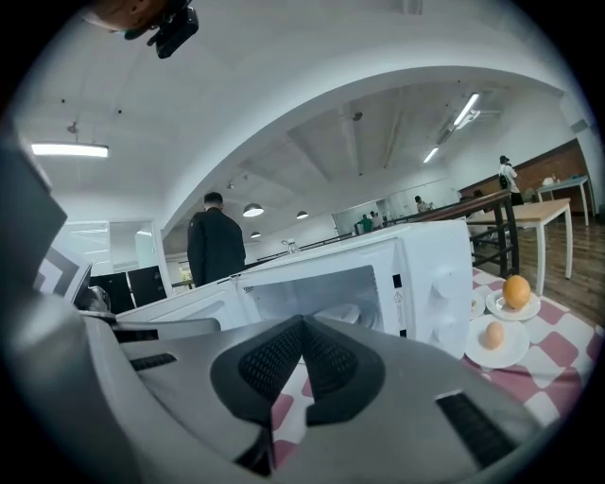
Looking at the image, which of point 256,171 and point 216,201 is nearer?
point 216,201

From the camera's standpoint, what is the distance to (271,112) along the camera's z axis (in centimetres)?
102.1

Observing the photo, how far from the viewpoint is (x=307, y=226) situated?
191.67 inches

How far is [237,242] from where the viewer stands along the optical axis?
1.091m

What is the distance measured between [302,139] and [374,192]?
276.0 centimetres

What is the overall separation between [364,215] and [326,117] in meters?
2.941

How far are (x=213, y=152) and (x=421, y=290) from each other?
1.991 m

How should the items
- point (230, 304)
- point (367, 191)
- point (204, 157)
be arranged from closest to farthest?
point (230, 304) < point (204, 157) < point (367, 191)

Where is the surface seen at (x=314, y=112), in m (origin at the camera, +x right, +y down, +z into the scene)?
(0.105, -1.136, 1.018)

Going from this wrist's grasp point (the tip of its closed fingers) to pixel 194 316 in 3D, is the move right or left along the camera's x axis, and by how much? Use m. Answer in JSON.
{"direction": "left", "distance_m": 0.185}

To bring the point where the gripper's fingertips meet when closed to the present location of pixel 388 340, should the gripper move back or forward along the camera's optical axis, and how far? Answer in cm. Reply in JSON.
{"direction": "back", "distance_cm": 4.9}

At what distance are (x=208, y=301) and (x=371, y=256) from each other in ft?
0.979

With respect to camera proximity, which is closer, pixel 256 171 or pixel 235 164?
pixel 235 164

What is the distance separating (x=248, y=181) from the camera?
3.222 meters

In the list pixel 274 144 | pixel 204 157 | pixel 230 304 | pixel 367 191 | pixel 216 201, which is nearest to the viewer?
pixel 230 304

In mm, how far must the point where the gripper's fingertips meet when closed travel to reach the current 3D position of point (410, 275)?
154

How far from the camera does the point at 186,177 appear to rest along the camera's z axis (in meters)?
1.581

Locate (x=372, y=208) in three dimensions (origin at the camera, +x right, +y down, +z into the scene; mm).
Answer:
(2188, -992, 4111)

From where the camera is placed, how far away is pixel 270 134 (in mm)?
1163

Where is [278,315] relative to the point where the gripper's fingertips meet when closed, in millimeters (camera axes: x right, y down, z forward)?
(-70, 187, 316)

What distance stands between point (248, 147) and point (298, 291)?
1.442 m

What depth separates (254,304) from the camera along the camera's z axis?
320 millimetres

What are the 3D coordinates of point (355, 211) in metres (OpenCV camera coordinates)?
(1.683, -0.917, 4.286)

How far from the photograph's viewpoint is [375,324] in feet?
0.917

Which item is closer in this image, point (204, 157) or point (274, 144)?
point (204, 157)

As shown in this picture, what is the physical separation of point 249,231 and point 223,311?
16.471 ft

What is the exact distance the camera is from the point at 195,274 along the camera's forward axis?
811 millimetres
